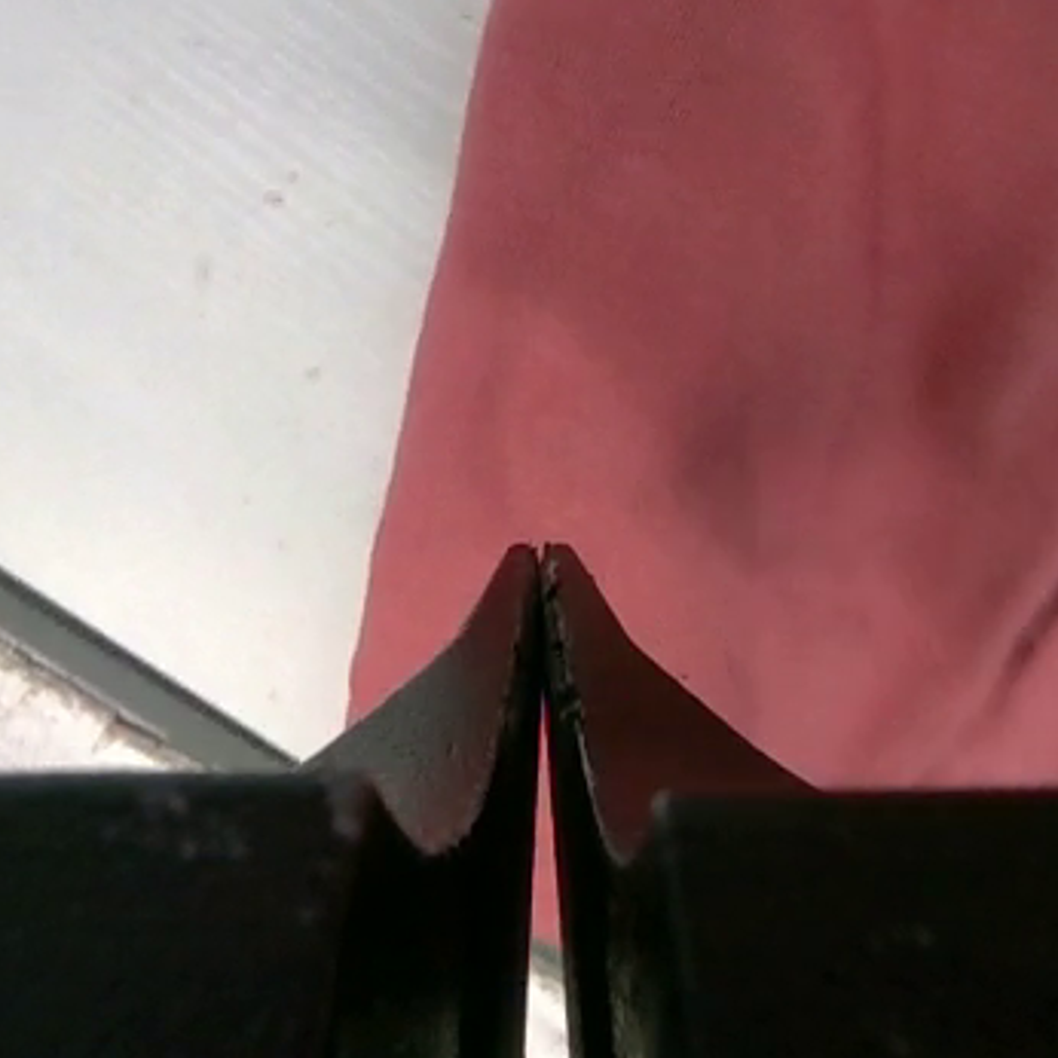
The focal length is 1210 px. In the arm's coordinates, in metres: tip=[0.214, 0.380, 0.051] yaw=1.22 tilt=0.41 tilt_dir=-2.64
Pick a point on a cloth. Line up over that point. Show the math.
Cloth: at (992, 142)
Going straight down, the gripper lands at: (618, 400)
Offset right in the picture ~ 0.043 m
Offset up in the picture ~ 0.045 m
Picture right, in the arm's axes = (cos(yaw), sin(yaw)) = (cos(1.22), sin(1.22)) = (0.344, 0.939)
Picture up, in the arm's axes = (-sin(yaw), cos(yaw)) = (-0.939, 0.344)
Move = offset right * picture right + offset up * picture up = 0.043 * (0.344, 0.939) + 0.045 * (-0.939, 0.344) = (-0.027, 0.056) m
Target = tip + move = (0.214, 0.380) + (-0.027, 0.056) = (0.187, 0.436) m
Length of the move = sqrt((-0.027)**2 + 0.056**2) = 0.062 m
Lined up before moving (within 0.02 m)? 0.062 >= 0.02, so no
